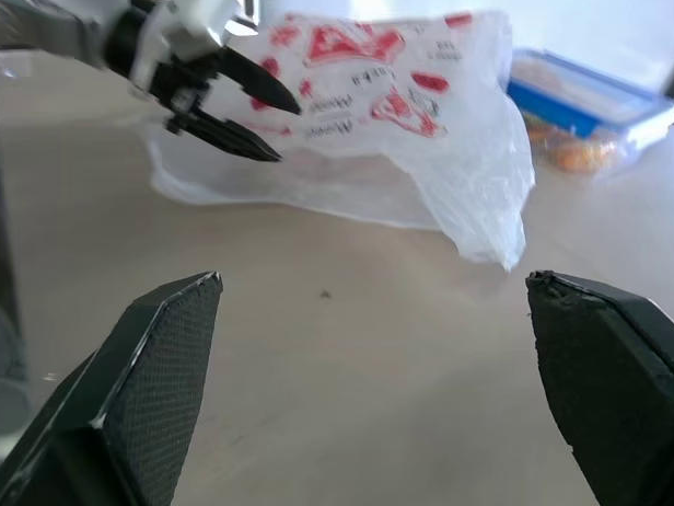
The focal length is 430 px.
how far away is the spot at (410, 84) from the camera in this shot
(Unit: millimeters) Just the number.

375

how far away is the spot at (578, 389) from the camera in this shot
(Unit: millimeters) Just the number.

78

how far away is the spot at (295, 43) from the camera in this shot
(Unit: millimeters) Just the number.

415

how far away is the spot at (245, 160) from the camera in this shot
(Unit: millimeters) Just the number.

403

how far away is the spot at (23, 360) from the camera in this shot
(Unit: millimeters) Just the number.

247

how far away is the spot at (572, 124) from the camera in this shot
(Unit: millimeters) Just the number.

437

